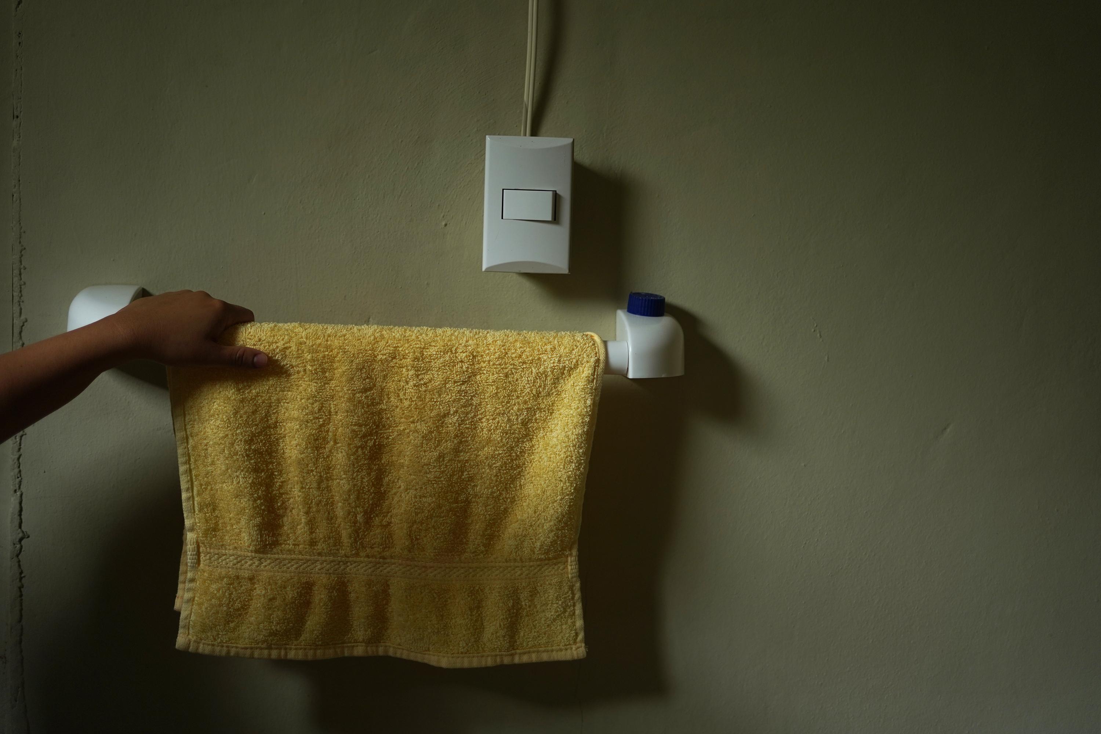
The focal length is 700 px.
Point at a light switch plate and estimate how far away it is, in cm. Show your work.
Pixel: (529, 177)
Endpoints: (523, 272), (531, 138)
Apparent size = √((531 - 523)² + (272 - 138)²) = 134 px
Actual size ≈ 11.5 cm
Depth = focal length · actual size / apparent size = 700 · 11.5 / 134 = 60.1 cm
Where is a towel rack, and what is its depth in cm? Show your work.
Pixel: (627, 351)
Endpoints: (72, 303), (684, 342)
Apparent size = √((684 - 72)² + (342 - 303)²) = 613 px
Actual size ≈ 51.5 cm
Depth = focal length · actual size / apparent size = 700 · 51.5 / 613 = 58.8 cm
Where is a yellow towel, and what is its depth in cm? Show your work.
Pixel: (388, 495)
Endpoints: (186, 515), (586, 469)
Apparent size = √((586 - 186)² + (515 - 469)²) = 403 px
Actual size ≈ 33.6 cm
Depth = focal length · actual size / apparent size = 700 · 33.6 / 403 = 58.4 cm
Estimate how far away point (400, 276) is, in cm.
63.8
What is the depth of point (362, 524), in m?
0.591
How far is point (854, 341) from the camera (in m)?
0.681
